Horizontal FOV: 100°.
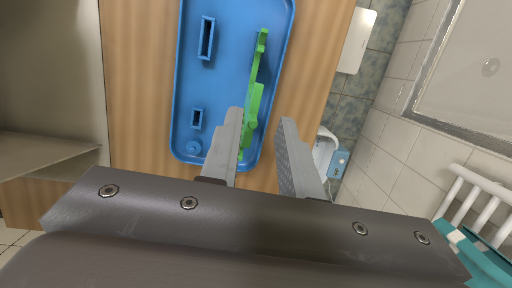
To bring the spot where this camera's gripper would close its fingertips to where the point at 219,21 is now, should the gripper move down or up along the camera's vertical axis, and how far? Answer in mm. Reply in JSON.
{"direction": "up", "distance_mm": 158}

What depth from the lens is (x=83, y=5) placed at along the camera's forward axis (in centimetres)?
28.9

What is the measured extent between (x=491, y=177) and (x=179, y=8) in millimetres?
888

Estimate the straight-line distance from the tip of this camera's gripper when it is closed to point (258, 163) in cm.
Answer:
24.5

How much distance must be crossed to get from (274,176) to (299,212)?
0.343m

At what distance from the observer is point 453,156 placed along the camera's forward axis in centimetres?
73.0

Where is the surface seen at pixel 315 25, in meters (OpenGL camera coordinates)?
(0.087, 0.172, -0.312)

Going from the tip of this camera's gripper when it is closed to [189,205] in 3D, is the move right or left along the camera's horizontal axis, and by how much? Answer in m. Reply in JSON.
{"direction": "left", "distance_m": 0.020}

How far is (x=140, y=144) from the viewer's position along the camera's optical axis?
14.54 inches

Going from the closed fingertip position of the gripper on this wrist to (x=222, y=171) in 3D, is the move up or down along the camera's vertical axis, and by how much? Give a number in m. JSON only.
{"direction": "down", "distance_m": 0.025}

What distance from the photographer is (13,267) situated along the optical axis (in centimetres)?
3.9

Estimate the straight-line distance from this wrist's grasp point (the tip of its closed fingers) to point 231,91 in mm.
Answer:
202

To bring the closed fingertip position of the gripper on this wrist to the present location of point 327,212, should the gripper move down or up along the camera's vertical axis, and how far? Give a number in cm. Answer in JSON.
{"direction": "down", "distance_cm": 3.5}

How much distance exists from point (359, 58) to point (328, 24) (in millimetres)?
950

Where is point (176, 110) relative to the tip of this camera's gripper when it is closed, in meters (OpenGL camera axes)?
(-0.128, 0.039, -0.188)

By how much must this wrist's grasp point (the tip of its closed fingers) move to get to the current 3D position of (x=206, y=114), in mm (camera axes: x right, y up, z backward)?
(-83, 34, -197)

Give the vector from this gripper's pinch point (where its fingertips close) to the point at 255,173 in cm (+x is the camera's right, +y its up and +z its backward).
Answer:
(-0.3, -6.9, -24.8)

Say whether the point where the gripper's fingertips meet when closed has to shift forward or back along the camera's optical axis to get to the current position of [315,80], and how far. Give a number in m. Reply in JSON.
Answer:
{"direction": "forward", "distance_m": 0.189}

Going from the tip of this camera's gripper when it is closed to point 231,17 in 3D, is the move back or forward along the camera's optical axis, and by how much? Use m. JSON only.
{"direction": "forward", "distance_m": 0.147}

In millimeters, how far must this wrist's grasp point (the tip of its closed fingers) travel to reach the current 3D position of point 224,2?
232
